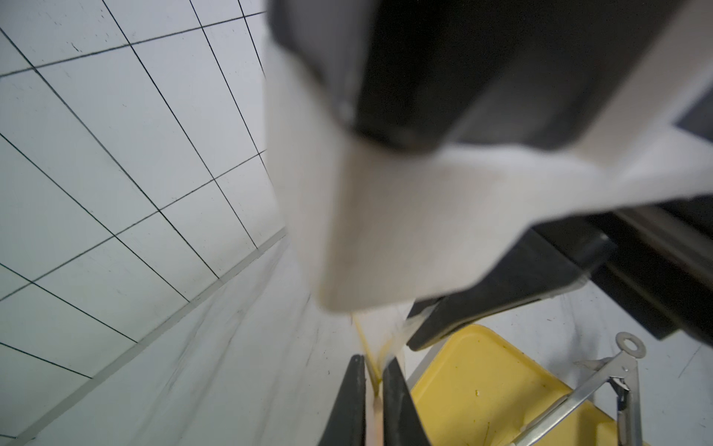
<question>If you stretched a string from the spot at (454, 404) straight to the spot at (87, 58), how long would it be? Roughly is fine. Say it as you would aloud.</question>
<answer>four hundred ninety-one millimetres</answer>
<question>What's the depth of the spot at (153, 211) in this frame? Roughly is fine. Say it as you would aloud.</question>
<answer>three hundred twenty-seven millimetres</answer>
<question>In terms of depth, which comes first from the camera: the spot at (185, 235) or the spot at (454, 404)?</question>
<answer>the spot at (454, 404)</answer>
